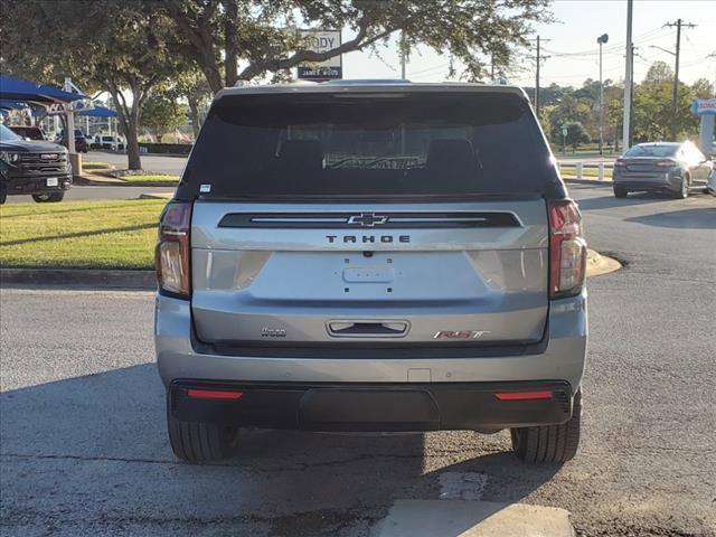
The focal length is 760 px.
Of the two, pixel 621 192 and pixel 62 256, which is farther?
pixel 621 192

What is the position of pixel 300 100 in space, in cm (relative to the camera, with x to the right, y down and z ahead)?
(-28, -81, 367)

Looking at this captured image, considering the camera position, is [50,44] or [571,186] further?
[571,186]

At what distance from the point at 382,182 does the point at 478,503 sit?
5.40 ft

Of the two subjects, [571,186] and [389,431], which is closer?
[389,431]

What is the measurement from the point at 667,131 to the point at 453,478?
66271 mm

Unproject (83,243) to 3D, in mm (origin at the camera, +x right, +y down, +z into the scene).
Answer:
(-4138, -379, 11461)

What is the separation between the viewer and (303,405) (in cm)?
329

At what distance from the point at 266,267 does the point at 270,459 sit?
1486 millimetres

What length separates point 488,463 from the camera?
13.9 feet

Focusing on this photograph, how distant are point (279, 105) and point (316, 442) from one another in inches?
81.0

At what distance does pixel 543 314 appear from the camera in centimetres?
333

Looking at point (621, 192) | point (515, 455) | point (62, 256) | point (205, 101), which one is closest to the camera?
point (515, 455)

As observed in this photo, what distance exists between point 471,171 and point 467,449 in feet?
5.93

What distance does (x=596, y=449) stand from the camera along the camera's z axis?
440cm

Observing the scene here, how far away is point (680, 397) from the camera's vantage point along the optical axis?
521 centimetres

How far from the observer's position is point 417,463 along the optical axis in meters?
4.27

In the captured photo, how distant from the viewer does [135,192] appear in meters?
23.7

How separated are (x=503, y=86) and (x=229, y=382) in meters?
1.88

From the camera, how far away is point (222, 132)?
367 cm

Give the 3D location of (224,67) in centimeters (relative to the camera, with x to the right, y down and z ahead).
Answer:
(-306, -460, 1741)

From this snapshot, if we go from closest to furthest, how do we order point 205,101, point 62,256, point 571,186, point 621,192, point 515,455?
point 515,455, point 62,256, point 621,192, point 571,186, point 205,101

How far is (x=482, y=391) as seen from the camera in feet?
10.7
